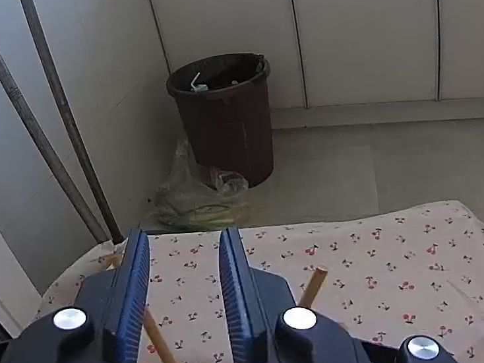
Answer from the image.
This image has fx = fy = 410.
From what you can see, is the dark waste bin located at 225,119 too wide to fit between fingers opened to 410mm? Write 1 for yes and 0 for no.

0

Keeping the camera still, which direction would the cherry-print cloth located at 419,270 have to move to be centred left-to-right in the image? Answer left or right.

left

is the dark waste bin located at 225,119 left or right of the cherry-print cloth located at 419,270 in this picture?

left

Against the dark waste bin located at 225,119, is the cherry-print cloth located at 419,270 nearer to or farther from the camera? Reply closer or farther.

closer

